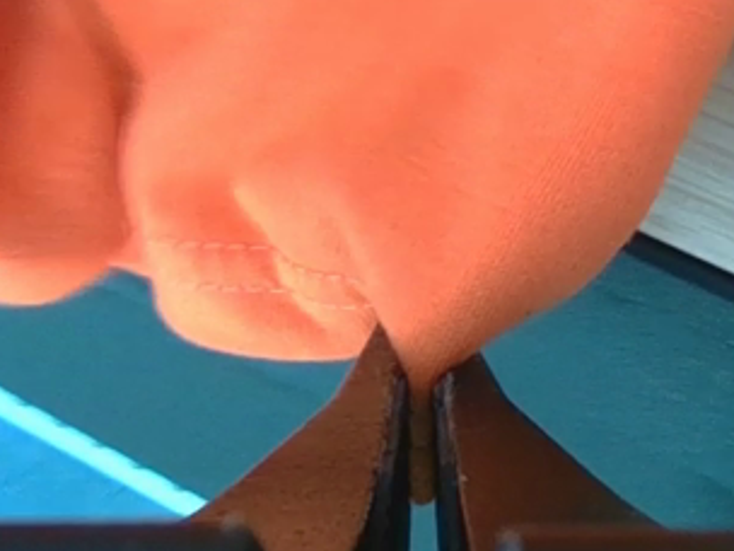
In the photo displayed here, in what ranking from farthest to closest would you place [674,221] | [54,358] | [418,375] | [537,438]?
[54,358] > [674,221] > [418,375] > [537,438]

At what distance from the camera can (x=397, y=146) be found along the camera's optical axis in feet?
0.461

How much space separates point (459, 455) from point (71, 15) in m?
0.106

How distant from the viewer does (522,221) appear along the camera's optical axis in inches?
5.15

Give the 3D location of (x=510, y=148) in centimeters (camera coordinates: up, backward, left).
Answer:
(1.6, -13.2, -1.9)

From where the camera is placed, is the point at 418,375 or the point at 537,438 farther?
the point at 418,375

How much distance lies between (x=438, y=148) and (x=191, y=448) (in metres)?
0.123

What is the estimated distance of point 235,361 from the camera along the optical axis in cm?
21.1

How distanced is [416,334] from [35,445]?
16.9cm

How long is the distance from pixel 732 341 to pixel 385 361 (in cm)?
6.2

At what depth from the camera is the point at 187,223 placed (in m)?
0.160

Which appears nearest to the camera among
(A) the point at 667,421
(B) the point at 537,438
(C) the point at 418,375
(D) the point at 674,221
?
(B) the point at 537,438

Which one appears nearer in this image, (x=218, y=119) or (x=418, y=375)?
(x=418, y=375)

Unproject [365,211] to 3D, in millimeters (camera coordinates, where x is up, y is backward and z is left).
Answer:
(9, -140, 0)

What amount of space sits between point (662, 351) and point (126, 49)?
0.317 ft

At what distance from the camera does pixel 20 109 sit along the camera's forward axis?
0.170 meters

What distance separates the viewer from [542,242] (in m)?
0.131

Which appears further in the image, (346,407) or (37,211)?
(37,211)

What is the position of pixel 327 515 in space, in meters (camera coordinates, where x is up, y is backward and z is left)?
(-0.018, -0.079, 0.003)

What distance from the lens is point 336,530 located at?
7.6 cm

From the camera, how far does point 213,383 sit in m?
0.218

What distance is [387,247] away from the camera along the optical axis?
13.6 cm
